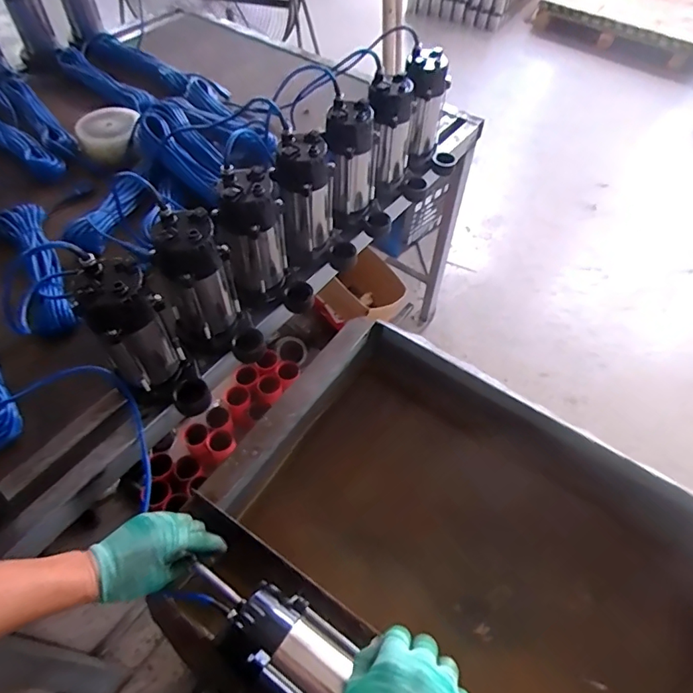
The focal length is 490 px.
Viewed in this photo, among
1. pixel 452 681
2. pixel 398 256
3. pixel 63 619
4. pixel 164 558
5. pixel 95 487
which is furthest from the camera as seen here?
pixel 398 256

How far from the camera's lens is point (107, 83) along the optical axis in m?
1.217

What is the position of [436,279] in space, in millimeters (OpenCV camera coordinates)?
(312, -232, 1688)

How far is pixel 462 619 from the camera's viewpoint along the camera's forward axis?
0.805 metres

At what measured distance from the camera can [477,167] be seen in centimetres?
245.5

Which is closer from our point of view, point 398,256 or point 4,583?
point 4,583

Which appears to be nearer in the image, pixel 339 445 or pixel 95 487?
pixel 95 487

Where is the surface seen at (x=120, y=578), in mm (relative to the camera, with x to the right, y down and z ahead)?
(-253, 259, 547)

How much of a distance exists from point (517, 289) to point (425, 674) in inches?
69.88

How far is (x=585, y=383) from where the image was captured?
183.9 cm

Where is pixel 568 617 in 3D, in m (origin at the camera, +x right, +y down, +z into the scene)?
(0.380, 0.465, 0.838)

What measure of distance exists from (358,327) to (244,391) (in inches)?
30.69

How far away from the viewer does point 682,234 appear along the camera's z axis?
2189 mm

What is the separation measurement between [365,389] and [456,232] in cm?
126.0

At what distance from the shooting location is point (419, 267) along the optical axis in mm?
2048

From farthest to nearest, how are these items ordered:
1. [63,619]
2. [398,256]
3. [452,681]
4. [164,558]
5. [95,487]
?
[398,256]
[63,619]
[95,487]
[164,558]
[452,681]

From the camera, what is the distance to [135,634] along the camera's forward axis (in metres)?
1.237

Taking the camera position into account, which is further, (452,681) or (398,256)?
(398,256)

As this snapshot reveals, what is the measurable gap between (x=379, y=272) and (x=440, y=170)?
734 mm

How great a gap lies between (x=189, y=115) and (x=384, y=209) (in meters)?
0.506

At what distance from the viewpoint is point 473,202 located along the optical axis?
2144 mm

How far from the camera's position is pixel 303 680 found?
50.9cm

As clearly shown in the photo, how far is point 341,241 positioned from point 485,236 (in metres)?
1.296
